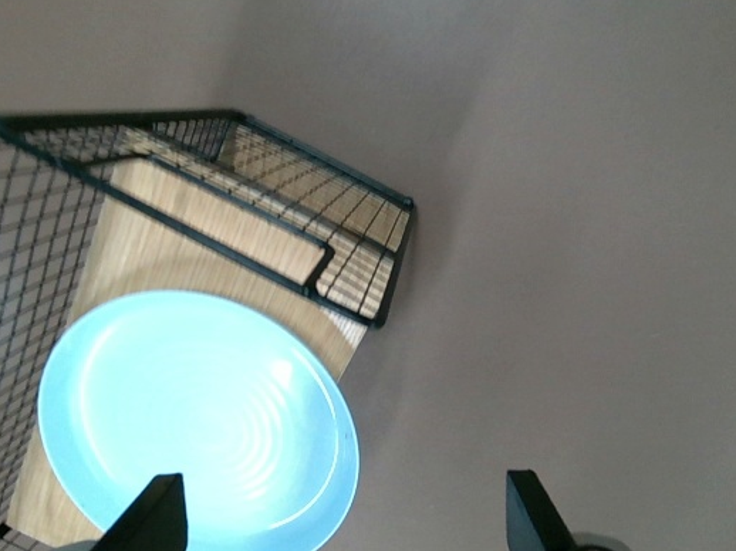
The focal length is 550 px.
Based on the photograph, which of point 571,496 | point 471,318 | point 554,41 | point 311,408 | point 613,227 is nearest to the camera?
point 311,408

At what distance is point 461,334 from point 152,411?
0.799ft

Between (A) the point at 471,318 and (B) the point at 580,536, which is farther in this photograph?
(B) the point at 580,536

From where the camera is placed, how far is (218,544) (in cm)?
32.7

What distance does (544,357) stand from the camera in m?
0.45

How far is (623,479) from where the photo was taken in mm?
471

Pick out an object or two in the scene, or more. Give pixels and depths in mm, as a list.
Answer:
- plate [195, 429]: 316 mm

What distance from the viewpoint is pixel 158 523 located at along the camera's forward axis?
131 millimetres

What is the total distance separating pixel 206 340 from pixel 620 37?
33.5cm

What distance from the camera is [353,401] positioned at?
0.48 metres

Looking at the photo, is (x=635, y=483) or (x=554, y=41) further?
(x=635, y=483)

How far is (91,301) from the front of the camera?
30.4 centimetres

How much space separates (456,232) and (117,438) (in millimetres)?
272

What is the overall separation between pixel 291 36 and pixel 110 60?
144 mm

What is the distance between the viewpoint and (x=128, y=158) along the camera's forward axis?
0.23 metres

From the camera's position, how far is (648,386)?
443 mm

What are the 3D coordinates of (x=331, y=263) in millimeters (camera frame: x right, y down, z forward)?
(-15, -5, 236)

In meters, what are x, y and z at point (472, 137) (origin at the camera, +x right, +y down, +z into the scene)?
(0.077, -0.102, 0.405)
